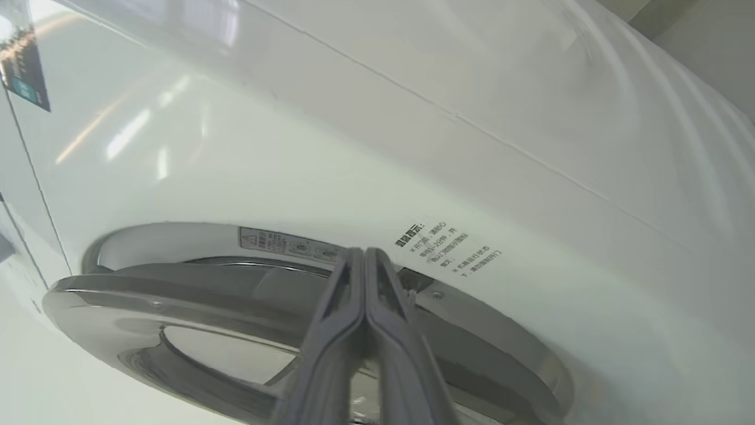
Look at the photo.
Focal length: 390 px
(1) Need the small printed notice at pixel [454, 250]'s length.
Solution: about 3.9 cm
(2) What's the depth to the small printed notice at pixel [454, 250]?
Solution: about 16.1 cm
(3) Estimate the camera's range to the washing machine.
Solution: about 12.2 cm
